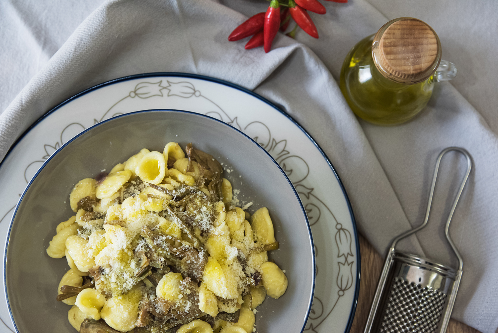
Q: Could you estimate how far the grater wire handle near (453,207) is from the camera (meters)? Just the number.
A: 0.320
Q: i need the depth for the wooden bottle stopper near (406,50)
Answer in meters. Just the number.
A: 0.267
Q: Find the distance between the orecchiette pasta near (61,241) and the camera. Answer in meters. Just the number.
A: 0.288
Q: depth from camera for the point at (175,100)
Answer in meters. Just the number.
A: 0.309
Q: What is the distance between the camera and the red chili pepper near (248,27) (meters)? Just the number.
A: 0.314
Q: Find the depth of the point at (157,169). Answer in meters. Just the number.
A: 0.298
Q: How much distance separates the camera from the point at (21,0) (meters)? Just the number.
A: 0.327
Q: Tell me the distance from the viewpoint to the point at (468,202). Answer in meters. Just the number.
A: 0.327
